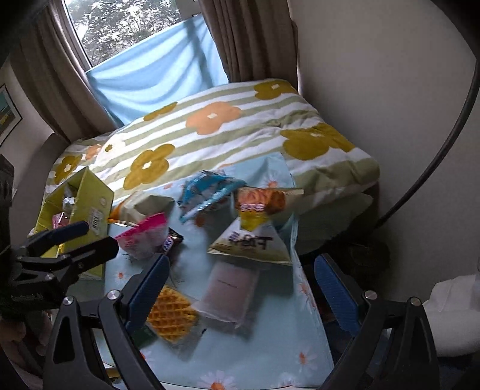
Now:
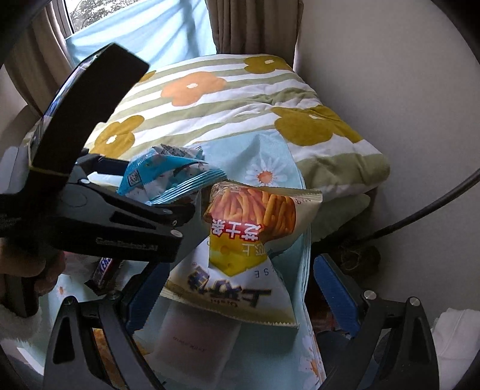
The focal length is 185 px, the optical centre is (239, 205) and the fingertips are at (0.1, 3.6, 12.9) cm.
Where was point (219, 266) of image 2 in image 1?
[245, 227]
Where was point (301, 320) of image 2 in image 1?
[293, 261]
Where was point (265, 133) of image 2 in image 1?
[272, 155]
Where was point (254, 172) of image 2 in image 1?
[265, 182]
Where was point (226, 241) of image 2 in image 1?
[248, 213]
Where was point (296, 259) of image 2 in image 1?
[290, 228]
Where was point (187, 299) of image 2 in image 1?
[227, 253]
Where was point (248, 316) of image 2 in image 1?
[262, 257]
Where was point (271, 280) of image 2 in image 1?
[272, 232]
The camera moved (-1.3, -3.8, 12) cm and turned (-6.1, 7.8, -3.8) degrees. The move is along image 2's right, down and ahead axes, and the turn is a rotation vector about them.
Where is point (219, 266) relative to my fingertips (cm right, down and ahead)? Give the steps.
In image 1: (245, 227)
Lens distortion: small
Corrected for the turn = (245, 227) rotated by (6.1, -7.8, 3.8) degrees = (219, 207)
Shift in y = 207 − 266 = -59 px
Pixels from centre = 207 − 205 = 2 px
Depth = (focal length × move down − pixels from centre × move ahead) ÷ shift = (185 × (-3.8) − 2 × 12) ÷ (-59) = (-703 − 24) ÷ (-59) = -727 ÷ (-59) = 12.3 cm
Right of the camera ≈ -1.4 cm
Down from the camera ≈ 4.3 cm
From the fingertips = (right, down, depth) − fingertips = (-1.4, 4.3, 12.3) − (0.1, 3.6, 12.9) = (-1.5, 0.7, -0.6) cm
Would closing now pinch that exact spot? yes
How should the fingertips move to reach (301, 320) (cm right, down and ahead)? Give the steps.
In image 1: (293, 261)
Lens distortion: too large to triangulate
Estimated depth ≈ 11.3 cm
Right of the camera ≈ 4.6 cm
Down from the camera ≈ 8.6 cm
From the fingertips = (right, down, depth) − fingertips = (4.6, 8.6, 11.3) − (0.1, 3.6, 12.9) = (4.5, 5.0, -1.6) cm
Would closing now pinch that exact spot? no
